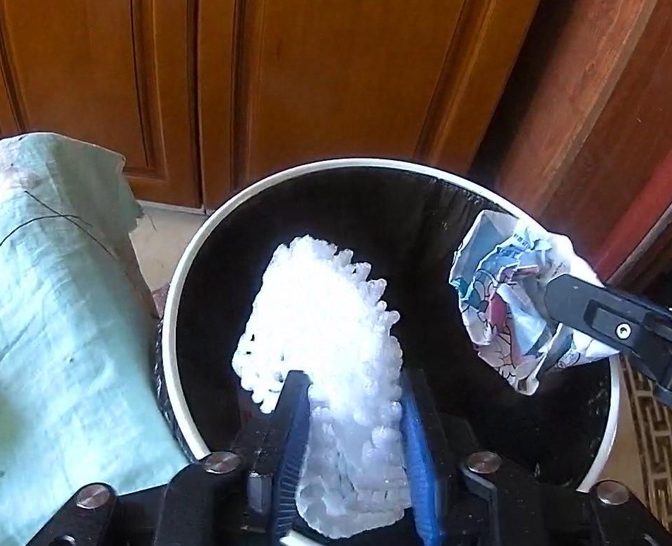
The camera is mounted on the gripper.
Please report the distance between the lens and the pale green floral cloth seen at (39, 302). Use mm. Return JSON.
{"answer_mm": 168}
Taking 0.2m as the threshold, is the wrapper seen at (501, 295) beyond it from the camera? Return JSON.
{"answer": false}
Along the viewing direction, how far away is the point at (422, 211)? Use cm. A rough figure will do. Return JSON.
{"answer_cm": 25}
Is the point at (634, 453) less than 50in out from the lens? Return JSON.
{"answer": true}
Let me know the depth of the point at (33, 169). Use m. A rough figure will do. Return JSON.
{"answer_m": 0.23}
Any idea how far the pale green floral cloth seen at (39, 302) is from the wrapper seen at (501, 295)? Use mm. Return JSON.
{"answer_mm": 204}
